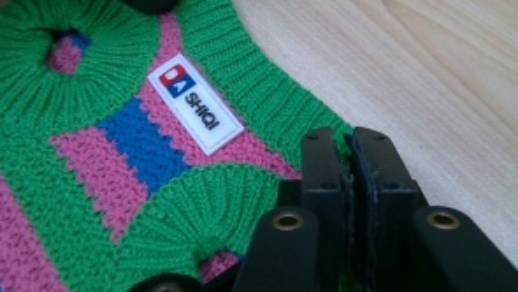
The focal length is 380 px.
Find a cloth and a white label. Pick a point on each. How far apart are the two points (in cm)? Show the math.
Cloth: pixel (92, 204), depth ≈ 9.4 cm
White label: pixel (208, 118), depth ≈ 10.5 cm
Difference across the image ≈ 3.4 cm
Depth difference = 10.5 − 9.4 = 1.1 cm
Distance = √(difference across the image² + depth difference²) = √(3.4² + 1.1²) = 3.6 cm
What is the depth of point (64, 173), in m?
0.11
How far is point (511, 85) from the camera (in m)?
0.13
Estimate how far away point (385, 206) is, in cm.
7.2
